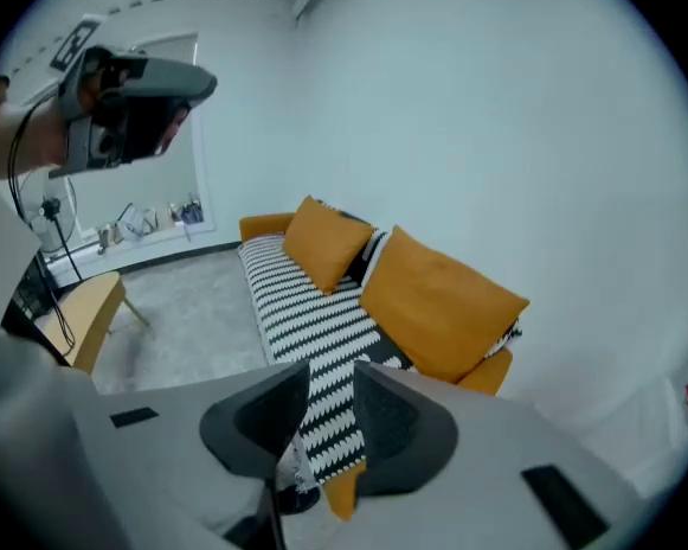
Q1. Depth check: which is nearer the camera, the spot at (280, 268) or the spot at (410, 172)?
A: the spot at (280, 268)
B: the spot at (410, 172)
A1. B

Q2. Not the pixel distance, the real one: how far is the blanket at (308, 309) from the spot at (175, 174)?
A: 217 centimetres
B: 933 centimetres
C: 353 centimetres
D: 574 centimetres
A2. A

Q3. Pick the nearer of the spot at (240, 314) and the blanket at (308, 309).
A: the spot at (240, 314)
B: the blanket at (308, 309)
A3. B

